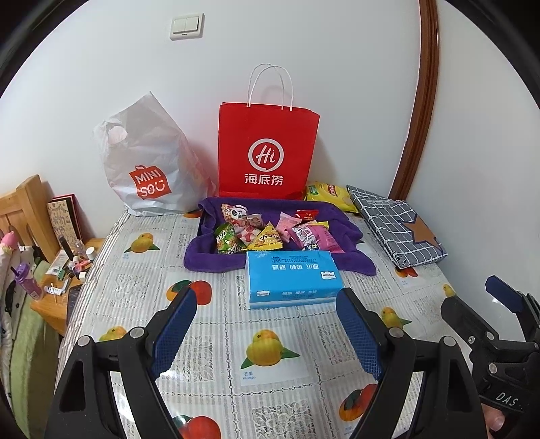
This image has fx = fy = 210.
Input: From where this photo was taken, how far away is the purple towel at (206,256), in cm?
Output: 36.1 cm
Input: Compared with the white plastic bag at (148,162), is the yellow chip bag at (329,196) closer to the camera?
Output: No
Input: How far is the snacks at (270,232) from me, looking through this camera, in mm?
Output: 390 mm
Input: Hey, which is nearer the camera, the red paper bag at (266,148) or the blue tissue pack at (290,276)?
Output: The blue tissue pack
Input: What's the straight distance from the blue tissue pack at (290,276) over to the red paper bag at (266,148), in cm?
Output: 30.3 cm
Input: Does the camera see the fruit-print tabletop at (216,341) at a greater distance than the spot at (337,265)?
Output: No
